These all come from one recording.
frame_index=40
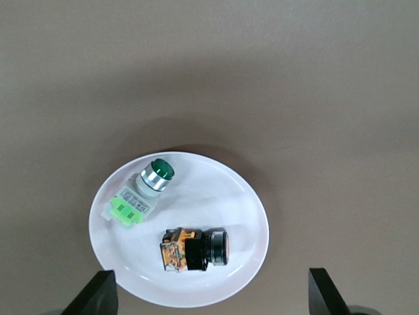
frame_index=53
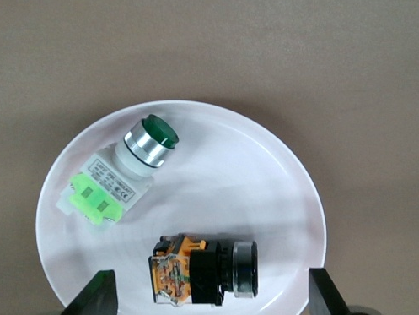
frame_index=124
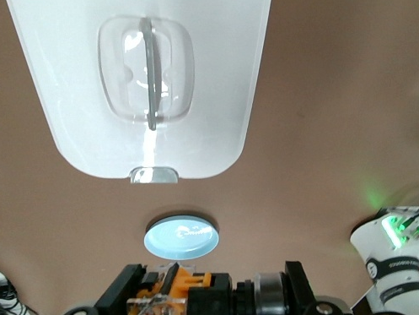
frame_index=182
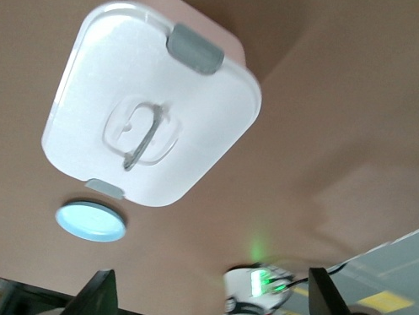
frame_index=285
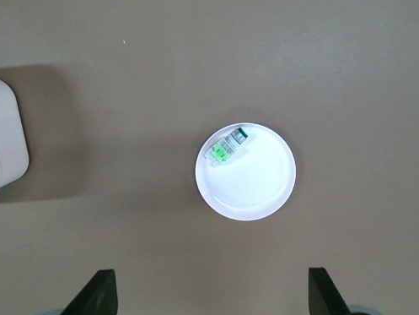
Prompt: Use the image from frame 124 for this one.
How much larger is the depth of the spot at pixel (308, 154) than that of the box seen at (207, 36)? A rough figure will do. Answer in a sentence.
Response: Along the optical axis, the spot at pixel (308, 154) is offset behind the box seen at (207, 36) by 337 mm.

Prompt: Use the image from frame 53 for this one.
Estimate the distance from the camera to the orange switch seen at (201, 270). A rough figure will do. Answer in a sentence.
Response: The range from the camera to the orange switch seen at (201, 270) is 198 mm.

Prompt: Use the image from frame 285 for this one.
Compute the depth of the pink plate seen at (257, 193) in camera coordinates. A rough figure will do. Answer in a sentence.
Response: The camera is separated from the pink plate seen at (257, 193) by 616 mm.

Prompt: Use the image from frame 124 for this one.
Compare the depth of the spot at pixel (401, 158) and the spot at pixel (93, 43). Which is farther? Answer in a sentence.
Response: Between the spot at pixel (401, 158) and the spot at pixel (93, 43), the object deeper in the scene is the spot at pixel (401, 158).

